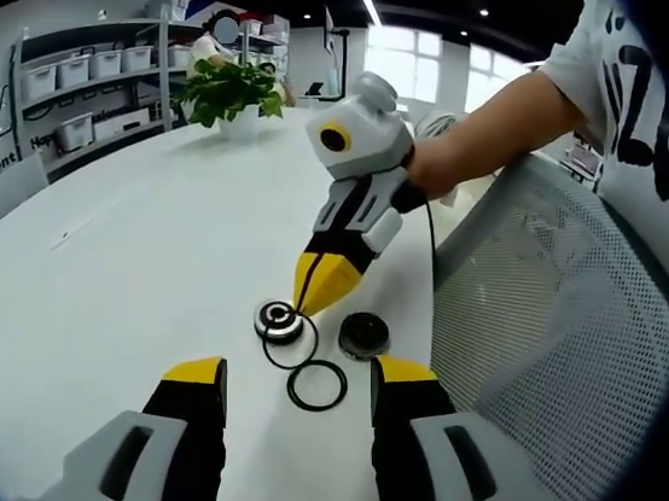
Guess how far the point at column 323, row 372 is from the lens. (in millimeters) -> 191 mm.
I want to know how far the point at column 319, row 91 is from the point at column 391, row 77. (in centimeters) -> 308.0 cm.
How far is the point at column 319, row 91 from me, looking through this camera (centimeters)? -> 185.3 cm.
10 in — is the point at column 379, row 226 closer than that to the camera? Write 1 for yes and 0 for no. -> 1
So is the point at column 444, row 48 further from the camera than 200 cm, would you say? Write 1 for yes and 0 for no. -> 1
